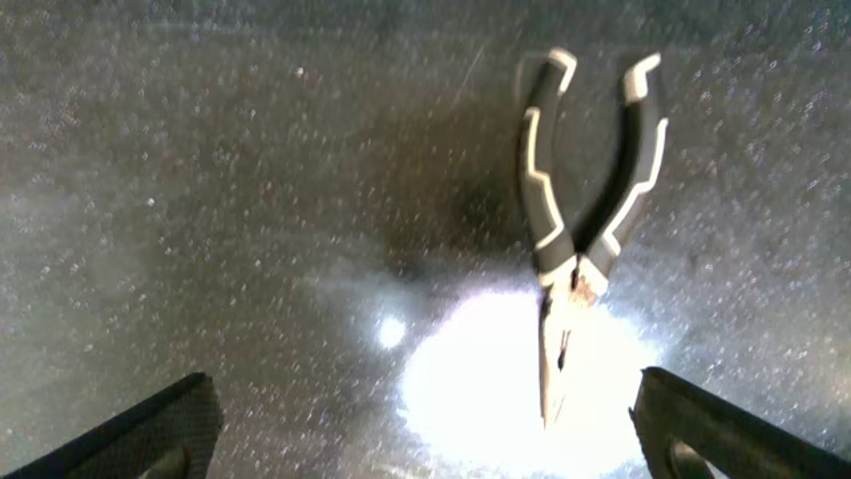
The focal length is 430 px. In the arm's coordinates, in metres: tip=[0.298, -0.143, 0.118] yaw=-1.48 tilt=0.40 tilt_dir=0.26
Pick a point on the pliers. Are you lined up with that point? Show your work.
Pliers: pixel (575, 268)
Spot straight below the gripper: (438, 303)
Error right in the image ≈ 0.060 m
Error up in the image ≈ 0.020 m
Image right, in the arm's axes = (cos(yaw), sin(yaw)) = (cos(-1.48), sin(-1.48)) = (0.091, -0.996)
Image up, in the arm's axes = (-sin(yaw), cos(yaw)) = (0.996, 0.091)
Move = error right · image right + error up · image up = 0.060 · (0.091, -0.996) + 0.020 · (0.996, 0.091) = (0.025, -0.058) m
Goal = tip + move = (0.298, -0.143) + (0.025, -0.058) = (0.323, -0.201) m
Distance to move = √(0.025² + (-0.058)²) = 0.063 m
Lined up (within 0.02 m)? 0.063 ≥ 0.02, so no
